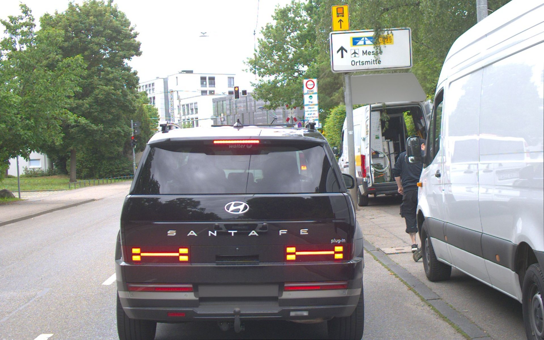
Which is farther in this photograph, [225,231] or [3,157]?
[3,157]

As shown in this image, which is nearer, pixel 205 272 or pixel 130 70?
pixel 205 272

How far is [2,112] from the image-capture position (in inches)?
1340

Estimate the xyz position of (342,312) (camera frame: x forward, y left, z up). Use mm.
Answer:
(6712, -503, -1002)

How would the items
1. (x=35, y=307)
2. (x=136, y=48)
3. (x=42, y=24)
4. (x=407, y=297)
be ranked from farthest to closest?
(x=136, y=48), (x=42, y=24), (x=407, y=297), (x=35, y=307)

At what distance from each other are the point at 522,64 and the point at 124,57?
179 ft

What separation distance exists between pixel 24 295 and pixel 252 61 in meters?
53.5

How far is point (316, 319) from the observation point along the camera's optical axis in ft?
21.9

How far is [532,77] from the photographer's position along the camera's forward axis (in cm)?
664

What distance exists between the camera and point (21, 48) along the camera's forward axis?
3370 centimetres

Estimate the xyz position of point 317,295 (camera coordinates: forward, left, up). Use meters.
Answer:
(6.68, -0.33, -0.88)

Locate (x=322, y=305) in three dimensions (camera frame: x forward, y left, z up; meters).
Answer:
(6.66, -0.36, -0.95)

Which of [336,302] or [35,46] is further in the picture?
[35,46]

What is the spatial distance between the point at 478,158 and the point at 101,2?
55.5 meters

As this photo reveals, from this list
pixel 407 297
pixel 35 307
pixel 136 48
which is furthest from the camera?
pixel 136 48

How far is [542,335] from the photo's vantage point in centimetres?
666

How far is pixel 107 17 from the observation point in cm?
6052

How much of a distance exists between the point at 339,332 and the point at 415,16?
65.2 ft

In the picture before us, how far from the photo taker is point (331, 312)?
6.67 metres

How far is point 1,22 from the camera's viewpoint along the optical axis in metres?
34.1

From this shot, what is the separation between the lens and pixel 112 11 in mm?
60504

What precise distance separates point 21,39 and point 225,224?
3166 centimetres

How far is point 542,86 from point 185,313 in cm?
285
